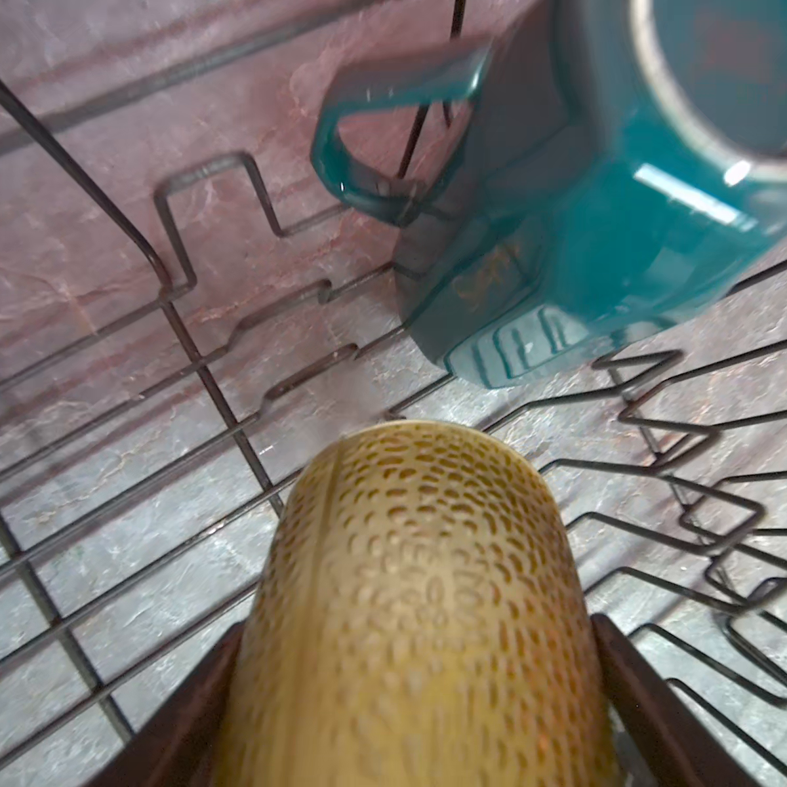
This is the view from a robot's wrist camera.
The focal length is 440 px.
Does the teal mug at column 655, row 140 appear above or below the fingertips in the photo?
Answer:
above
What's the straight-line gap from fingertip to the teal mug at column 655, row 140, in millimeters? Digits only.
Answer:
99
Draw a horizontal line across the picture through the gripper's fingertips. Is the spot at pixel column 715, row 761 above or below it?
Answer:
below
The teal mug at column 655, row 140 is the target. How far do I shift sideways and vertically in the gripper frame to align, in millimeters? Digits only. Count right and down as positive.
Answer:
[39, -89]
